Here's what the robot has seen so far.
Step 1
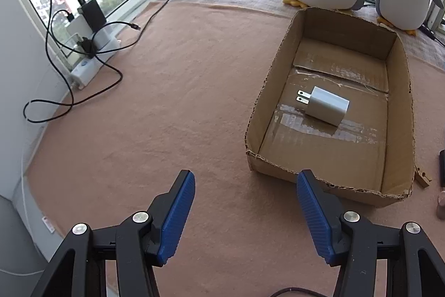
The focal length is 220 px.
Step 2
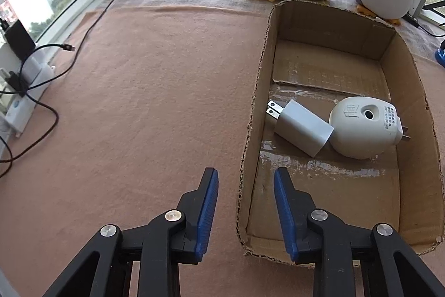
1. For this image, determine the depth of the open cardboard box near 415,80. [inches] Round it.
From the viewpoint of this photo, the open cardboard box near 415,80 is 7 inches away.
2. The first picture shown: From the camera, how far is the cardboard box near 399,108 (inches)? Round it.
The distance between the lens and the cardboard box near 399,108 is 9 inches.
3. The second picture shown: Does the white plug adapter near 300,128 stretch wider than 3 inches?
No.
